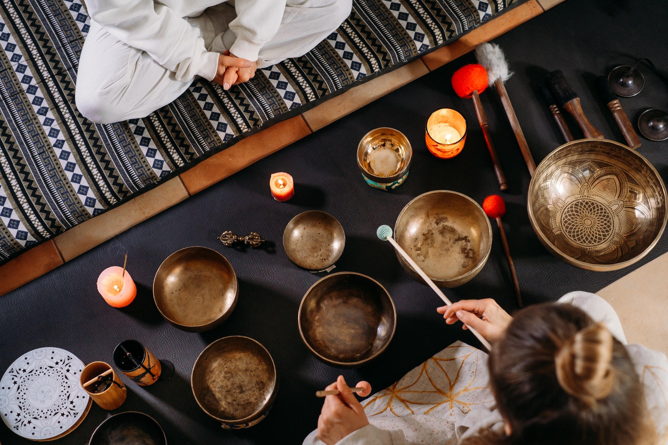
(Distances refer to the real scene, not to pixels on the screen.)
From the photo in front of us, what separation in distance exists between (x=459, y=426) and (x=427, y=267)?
0.44 metres

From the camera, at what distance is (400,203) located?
139cm

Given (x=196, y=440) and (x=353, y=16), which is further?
(x=353, y=16)

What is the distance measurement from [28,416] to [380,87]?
1622mm

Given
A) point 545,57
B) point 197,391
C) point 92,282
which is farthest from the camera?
point 545,57

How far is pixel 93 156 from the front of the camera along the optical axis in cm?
148

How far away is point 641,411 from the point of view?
26.7 inches

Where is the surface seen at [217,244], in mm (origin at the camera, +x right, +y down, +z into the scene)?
(-379, 73, 1363)

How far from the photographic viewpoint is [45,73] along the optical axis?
1551 mm

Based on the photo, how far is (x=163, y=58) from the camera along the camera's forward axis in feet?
4.54

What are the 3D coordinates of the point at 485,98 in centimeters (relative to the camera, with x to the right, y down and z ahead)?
(54, -45, 150)

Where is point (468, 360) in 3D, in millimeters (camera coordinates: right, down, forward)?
(375, 385, 1167)

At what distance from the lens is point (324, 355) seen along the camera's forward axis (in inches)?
47.2

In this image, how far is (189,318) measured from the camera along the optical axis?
1250 millimetres

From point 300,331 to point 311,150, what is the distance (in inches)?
25.6

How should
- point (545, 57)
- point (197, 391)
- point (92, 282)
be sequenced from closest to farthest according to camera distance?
1. point (197, 391)
2. point (92, 282)
3. point (545, 57)

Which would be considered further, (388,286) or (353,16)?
(353,16)

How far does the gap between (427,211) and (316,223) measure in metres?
0.35

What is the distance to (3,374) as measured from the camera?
124 centimetres

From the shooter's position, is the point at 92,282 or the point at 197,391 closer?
the point at 197,391

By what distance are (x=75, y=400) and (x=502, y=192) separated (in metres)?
1.44

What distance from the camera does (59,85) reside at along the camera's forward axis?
60.6 inches

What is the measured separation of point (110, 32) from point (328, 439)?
1416mm
